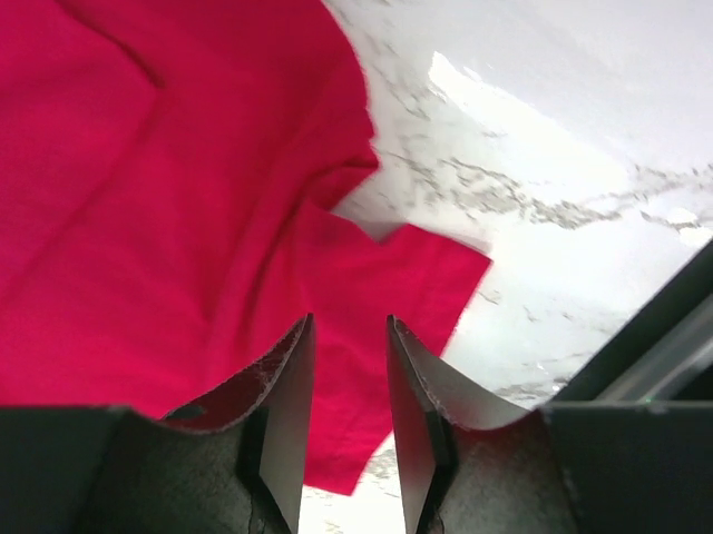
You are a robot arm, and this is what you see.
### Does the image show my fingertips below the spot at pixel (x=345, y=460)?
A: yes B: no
B

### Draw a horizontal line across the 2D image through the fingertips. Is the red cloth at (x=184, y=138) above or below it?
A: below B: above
B

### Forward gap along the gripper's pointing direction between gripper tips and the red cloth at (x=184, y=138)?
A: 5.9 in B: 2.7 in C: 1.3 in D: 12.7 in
B

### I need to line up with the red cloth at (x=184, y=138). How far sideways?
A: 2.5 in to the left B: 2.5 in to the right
A

